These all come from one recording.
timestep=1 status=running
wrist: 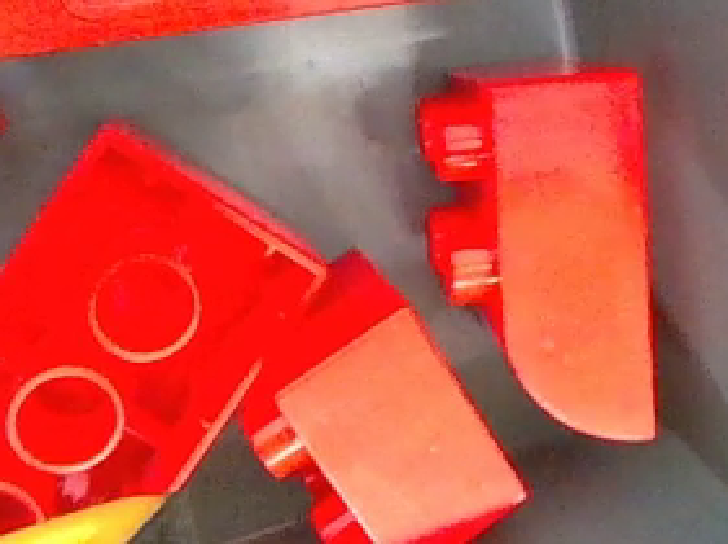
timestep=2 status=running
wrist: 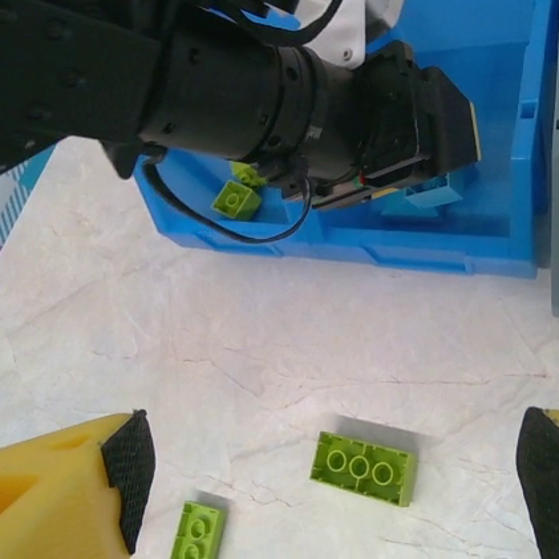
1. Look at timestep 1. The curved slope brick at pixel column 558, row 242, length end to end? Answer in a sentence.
The longest measurement of the curved slope brick at pixel column 558, row 242 is around 0.044m.
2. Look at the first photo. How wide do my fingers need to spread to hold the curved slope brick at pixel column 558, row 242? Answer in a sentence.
To fit around the curved slope brick at pixel column 558, row 242, the fingers should spread 0.028m.
